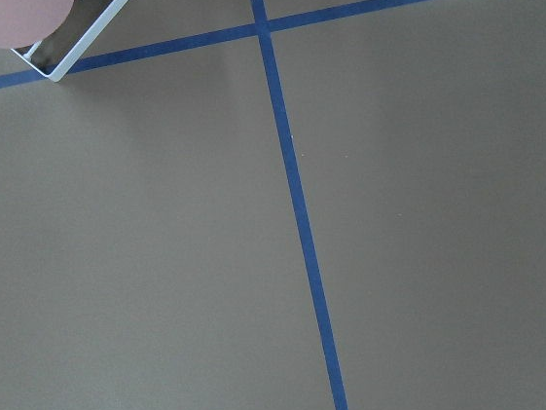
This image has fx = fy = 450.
* **Distance (pixel (450, 303), pixel (140, 51)) (centimetres):** 32.1
* **camera range to pixel (489, 65) (centimetres):** 36.7
* **camera range to pixel (387, 267) (centimetres):** 36.6
